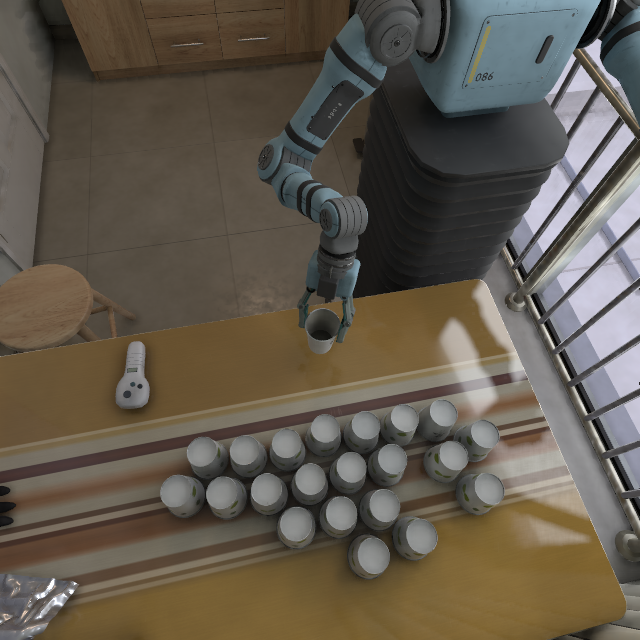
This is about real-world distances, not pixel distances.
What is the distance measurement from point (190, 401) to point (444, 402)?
50.1cm

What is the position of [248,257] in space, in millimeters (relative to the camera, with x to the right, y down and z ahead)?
(-314, -274, 2003)

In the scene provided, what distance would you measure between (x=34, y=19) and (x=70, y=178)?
3.243 feet

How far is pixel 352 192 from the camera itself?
220.3 cm

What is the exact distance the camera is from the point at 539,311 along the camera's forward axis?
1.59 m

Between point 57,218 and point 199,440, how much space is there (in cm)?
171.9

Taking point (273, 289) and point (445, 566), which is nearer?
point (445, 566)

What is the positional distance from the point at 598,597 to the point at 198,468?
728 millimetres

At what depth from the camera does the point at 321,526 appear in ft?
2.70

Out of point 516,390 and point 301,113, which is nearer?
point 301,113

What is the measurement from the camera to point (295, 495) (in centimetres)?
83.2

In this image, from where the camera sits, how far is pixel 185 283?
1929 mm

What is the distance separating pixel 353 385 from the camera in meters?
0.95

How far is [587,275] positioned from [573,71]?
534 millimetres

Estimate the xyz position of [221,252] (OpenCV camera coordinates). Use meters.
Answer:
(-0.433, -0.297, 2.010)

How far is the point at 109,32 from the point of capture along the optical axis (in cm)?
229.2

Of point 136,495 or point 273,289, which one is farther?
point 273,289

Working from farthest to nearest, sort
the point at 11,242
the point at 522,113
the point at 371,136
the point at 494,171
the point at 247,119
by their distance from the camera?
the point at 247,119 > the point at 11,242 > the point at 371,136 > the point at 522,113 > the point at 494,171

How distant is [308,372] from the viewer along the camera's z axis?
0.96m

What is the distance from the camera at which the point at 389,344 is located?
3.282 feet

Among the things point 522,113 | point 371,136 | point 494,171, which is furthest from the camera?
point 371,136

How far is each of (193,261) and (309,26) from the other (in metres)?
1.50

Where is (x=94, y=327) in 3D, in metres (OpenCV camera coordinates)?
(-0.897, 0.030, 1.818)
